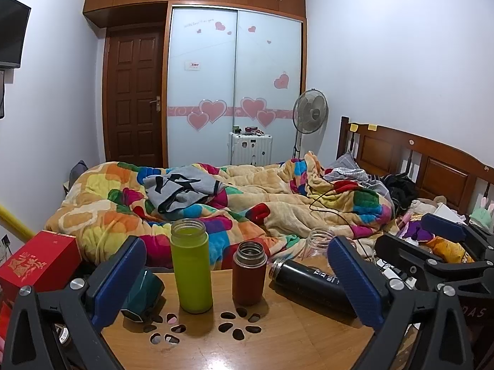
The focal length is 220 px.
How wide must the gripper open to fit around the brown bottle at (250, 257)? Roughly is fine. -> Roughly 6 cm.
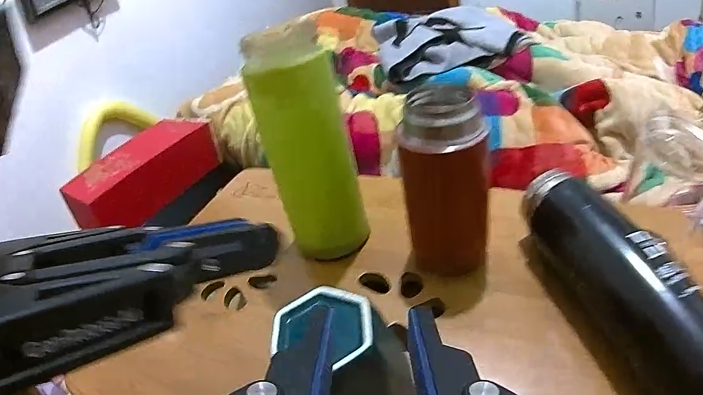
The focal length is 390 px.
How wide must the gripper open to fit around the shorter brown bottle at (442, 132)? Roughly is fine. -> Roughly 5 cm.
